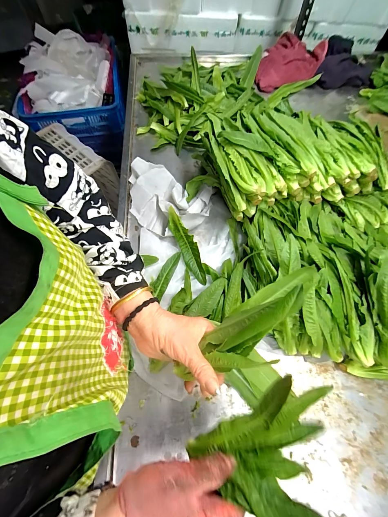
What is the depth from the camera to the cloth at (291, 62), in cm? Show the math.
Edge pixels: (260, 60), (324, 60)
Real span parallel to the image plane ≈ 20.1 cm
Span in the image = 324 - 260 = 64 px
Focal length ≈ 240 px
Distance from the camera = focal length * real span / span in the image = 240 * 20.1 / 64 = 75.4 cm
